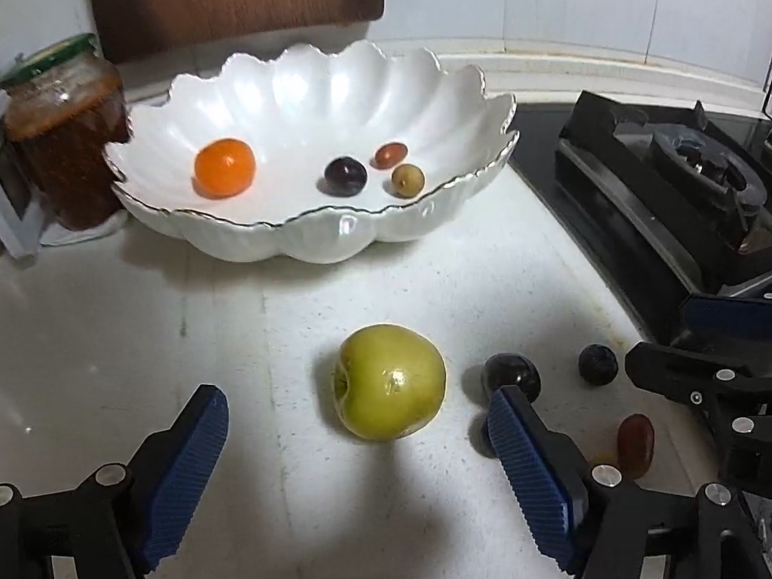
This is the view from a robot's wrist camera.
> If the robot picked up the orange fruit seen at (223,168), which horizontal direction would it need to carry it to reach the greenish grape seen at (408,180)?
right
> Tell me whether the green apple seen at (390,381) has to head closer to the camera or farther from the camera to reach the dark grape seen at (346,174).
farther
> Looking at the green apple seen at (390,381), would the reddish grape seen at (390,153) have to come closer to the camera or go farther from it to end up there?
closer
